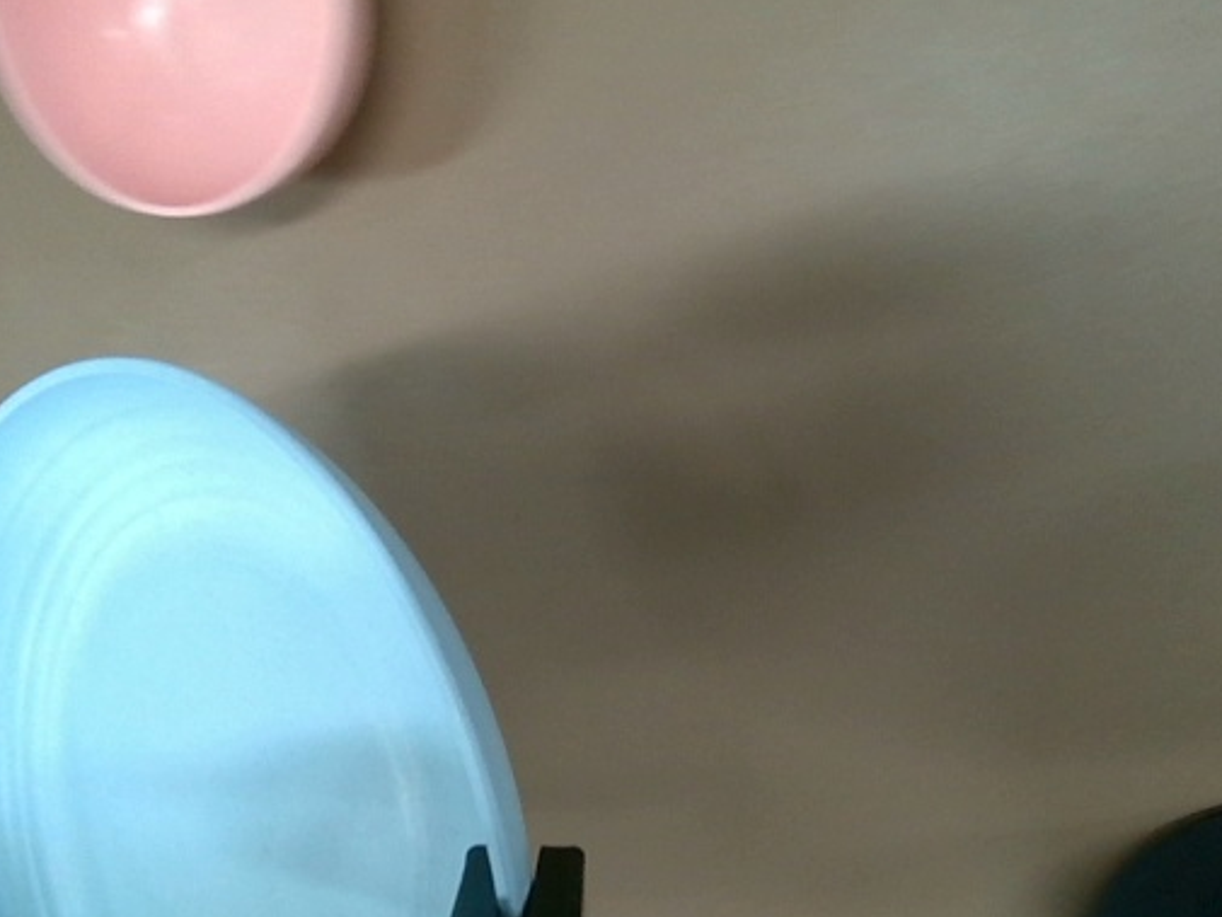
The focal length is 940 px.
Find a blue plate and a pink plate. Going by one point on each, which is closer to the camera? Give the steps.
Blue plate: at (202, 758), depth: about 22.1 cm
Pink plate: at (180, 93), depth: about 34.8 cm
Depths: 22.1 < 34.8
Closer: blue plate
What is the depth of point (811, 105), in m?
0.294
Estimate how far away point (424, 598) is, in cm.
16.6
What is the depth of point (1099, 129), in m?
0.272
